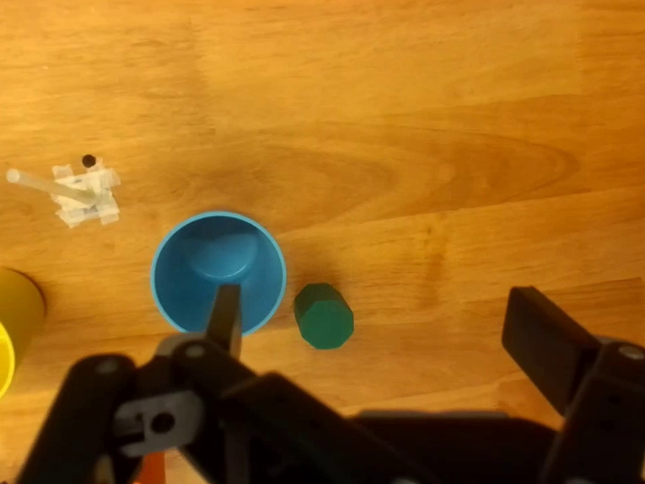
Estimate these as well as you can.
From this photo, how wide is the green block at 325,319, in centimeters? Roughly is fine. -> 4 cm
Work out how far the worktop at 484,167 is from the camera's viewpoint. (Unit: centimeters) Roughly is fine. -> 37 cm
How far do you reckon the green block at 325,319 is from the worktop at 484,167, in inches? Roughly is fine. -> 7 in
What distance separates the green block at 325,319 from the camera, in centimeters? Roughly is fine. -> 34 cm
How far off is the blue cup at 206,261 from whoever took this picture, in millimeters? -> 363 mm
